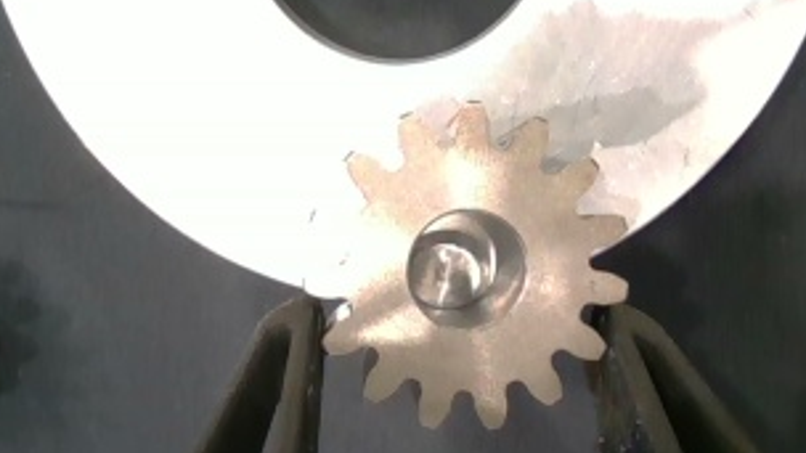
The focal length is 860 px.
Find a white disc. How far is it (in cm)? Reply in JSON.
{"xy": [218, 109], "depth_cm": 15.1}
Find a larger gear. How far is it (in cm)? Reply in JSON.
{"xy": [467, 282], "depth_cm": 11.2}
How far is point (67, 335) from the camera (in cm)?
18.2
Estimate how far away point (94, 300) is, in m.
0.178
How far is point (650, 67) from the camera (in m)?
0.142
